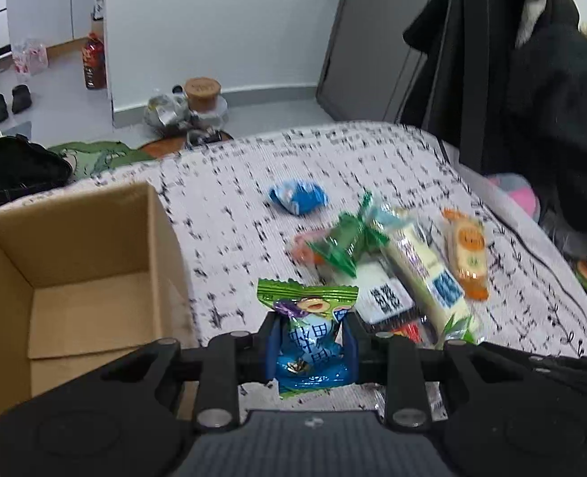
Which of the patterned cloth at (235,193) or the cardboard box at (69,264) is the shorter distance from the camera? cardboard box
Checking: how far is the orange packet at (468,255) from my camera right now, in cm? 30.3
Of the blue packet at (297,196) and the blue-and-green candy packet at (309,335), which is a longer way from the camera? blue packet
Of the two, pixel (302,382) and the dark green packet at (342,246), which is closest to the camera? pixel (302,382)
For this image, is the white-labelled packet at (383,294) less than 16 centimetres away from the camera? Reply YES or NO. NO
